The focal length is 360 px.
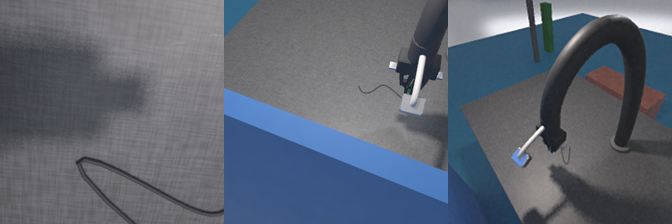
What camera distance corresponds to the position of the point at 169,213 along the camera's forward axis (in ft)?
0.908

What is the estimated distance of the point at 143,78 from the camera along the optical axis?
0.219 metres

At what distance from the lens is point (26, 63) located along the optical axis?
0.707 feet

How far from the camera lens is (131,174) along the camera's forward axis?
257mm

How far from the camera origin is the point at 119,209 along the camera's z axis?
27.4cm

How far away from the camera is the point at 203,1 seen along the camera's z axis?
0.196m

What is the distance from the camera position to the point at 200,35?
0.205m

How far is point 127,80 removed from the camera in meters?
0.220

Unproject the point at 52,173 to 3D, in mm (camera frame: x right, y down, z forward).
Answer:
(-41, 43, 257)

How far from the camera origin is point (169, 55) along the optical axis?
212 mm
